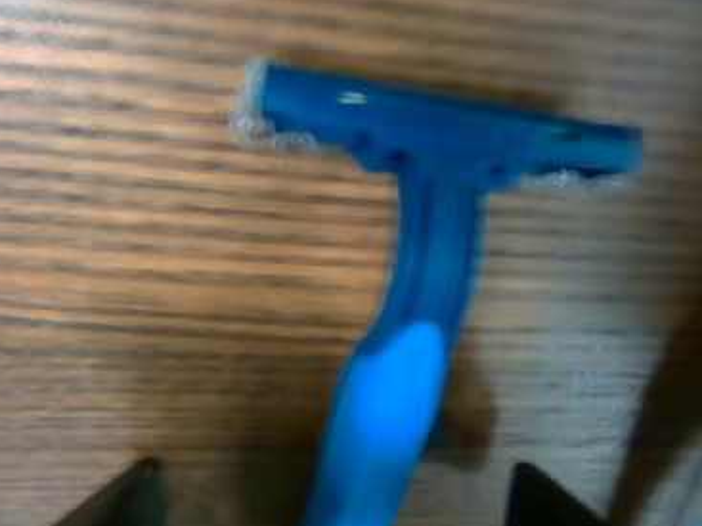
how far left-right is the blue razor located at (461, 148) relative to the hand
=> right: 1.4 centimeters
